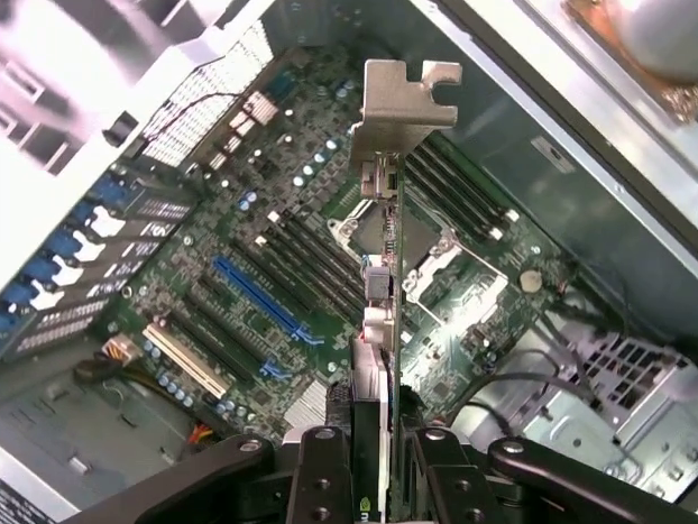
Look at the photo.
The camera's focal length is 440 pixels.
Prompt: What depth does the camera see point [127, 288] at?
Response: 0.380 m

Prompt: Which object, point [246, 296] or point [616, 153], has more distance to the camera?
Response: point [246, 296]

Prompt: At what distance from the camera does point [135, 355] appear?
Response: 0.368 m

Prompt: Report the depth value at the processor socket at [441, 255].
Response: 0.374 m

